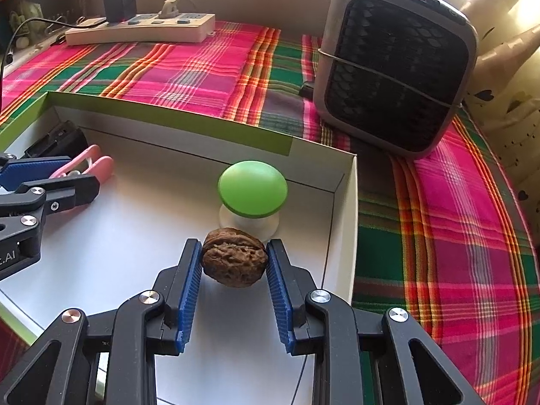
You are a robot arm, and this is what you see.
Hey, how wide's the walnut at (x=234, y=257)? Roughly is fine.

1 inch

Could you estimate how far the green-capped knob at (x=253, y=190) is from the camera? Roughly is fine.

5 inches

Work out how far the plaid cloth at (x=445, y=249) is from the power strip at (x=186, y=28). Roughly is fine.

15 inches

